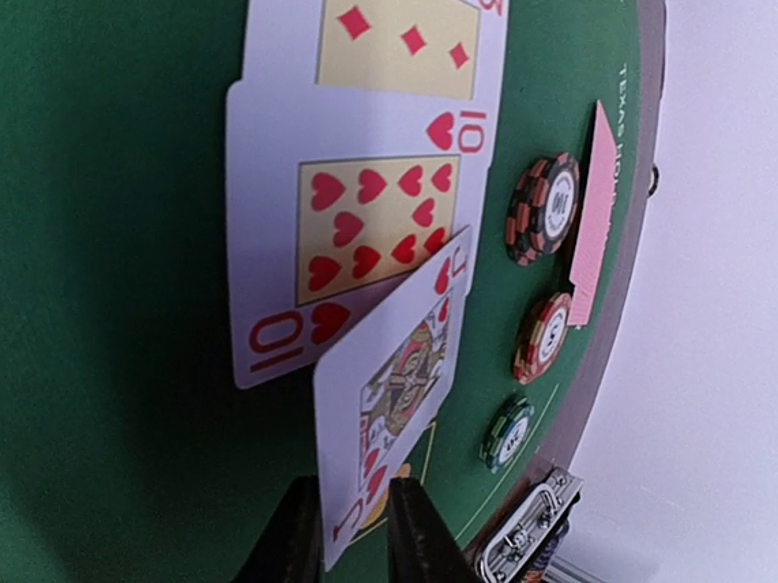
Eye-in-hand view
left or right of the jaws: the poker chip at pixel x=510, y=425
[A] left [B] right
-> [B] right
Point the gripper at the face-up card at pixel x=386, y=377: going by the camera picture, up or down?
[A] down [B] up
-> [B] up
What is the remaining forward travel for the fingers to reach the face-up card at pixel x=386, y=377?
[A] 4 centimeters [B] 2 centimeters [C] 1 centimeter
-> [B] 2 centimeters
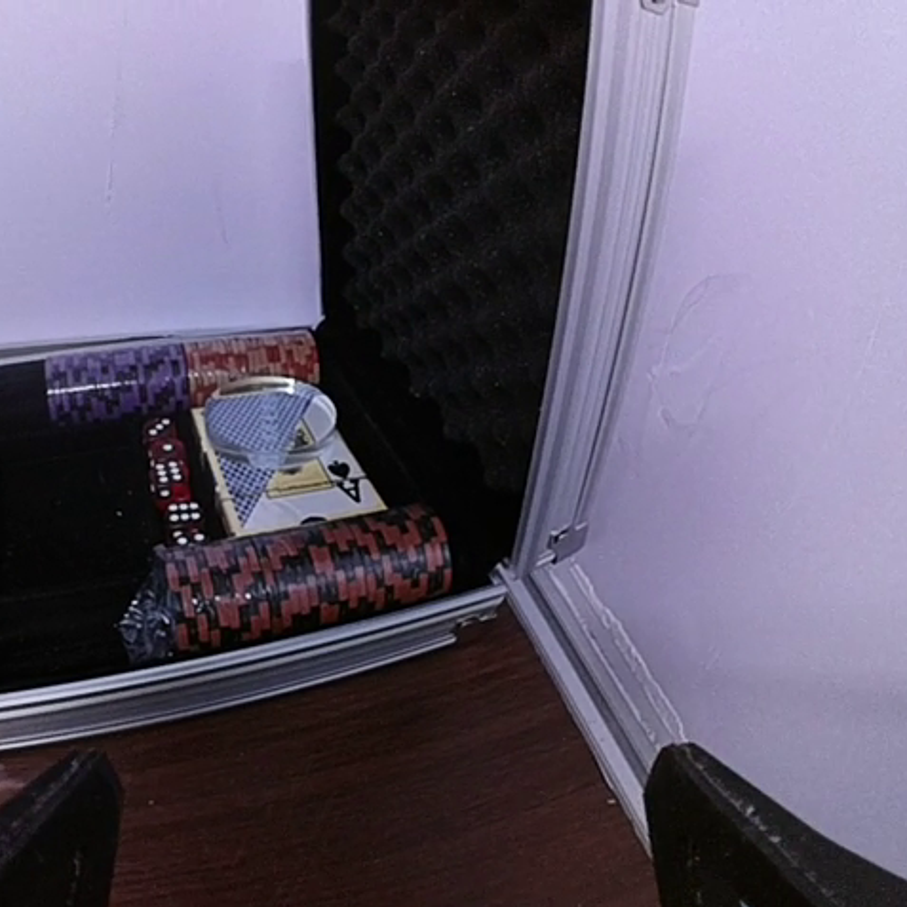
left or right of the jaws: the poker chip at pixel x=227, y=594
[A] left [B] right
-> [A] left
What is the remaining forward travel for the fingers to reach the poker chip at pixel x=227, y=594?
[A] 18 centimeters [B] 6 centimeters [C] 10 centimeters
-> [C] 10 centimeters
